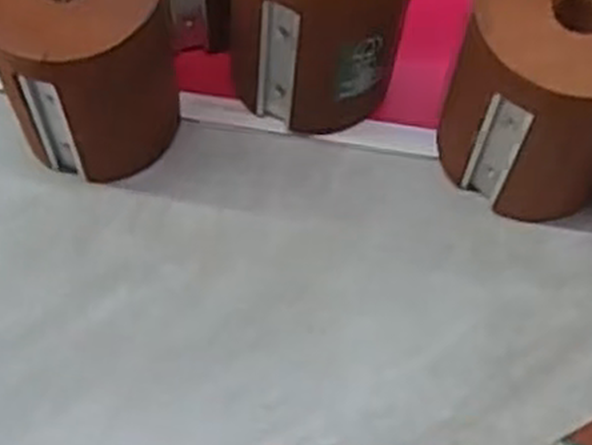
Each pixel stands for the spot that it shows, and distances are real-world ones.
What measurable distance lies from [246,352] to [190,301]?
3.5 cm

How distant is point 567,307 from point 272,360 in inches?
5.10

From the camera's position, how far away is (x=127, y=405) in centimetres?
38.0

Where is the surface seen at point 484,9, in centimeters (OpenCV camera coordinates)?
(7.1, -8.1, 36.5)

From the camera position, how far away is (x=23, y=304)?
399mm

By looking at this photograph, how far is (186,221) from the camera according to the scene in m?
0.429

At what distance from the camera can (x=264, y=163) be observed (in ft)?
1.463

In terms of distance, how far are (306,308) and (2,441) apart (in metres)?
0.142

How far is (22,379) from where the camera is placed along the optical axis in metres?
0.383

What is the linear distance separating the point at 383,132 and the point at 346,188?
36mm

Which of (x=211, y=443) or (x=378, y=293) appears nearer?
(x=211, y=443)

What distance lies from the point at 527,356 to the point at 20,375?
21.5cm

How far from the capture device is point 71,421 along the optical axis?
0.374m

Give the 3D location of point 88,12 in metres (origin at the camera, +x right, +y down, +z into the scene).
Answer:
(-0.082, -0.083, 0.356)

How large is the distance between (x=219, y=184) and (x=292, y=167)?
0.120 ft

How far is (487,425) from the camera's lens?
0.386 m

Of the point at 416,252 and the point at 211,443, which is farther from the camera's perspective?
the point at 416,252

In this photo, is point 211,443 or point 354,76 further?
point 354,76

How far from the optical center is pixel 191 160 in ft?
1.457

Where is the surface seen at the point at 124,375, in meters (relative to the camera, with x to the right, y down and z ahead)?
(-0.073, 0.065, 0.387)

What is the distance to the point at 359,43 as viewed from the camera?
1.321 ft
